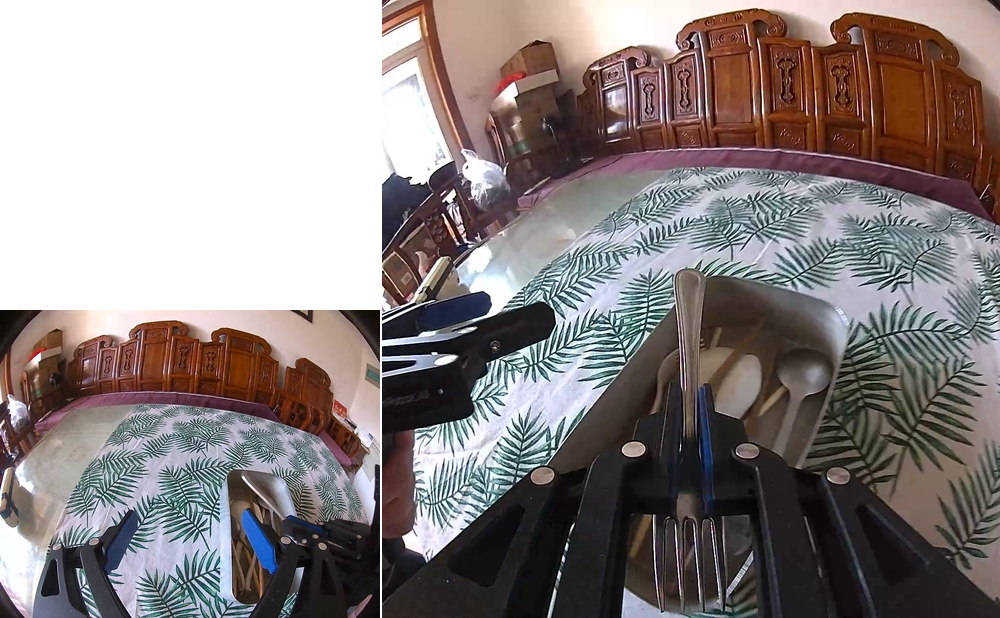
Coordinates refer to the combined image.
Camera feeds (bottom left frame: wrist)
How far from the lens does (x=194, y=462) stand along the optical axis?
0.32 m

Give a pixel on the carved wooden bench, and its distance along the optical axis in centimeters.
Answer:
(166,362), 97.2 centimeters

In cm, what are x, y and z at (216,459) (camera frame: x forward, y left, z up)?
(33.9, -6.3, 1.2)

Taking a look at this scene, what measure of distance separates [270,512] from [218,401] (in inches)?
36.05

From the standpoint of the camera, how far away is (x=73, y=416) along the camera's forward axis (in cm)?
50.0

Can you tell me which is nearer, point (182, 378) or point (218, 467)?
point (218, 467)

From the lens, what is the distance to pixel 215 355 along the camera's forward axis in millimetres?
927

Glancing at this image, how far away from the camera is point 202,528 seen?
21.4 cm

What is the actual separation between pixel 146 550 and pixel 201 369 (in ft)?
3.97

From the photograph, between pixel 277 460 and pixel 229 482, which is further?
pixel 277 460

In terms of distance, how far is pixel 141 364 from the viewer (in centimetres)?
98.0

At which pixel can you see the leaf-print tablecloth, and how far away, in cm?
(180, 452), 34.5 cm

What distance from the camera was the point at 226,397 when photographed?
3.569 feet

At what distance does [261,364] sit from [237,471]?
1202 mm

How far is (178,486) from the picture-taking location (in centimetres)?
27.1

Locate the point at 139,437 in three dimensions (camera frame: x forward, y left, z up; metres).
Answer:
(0.381, 0.136, 0.074)

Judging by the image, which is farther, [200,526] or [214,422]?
[214,422]

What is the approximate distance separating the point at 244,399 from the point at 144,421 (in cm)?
96.3

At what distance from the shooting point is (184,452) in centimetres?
34.6

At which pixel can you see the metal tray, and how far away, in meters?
(225,523), 0.185 meters
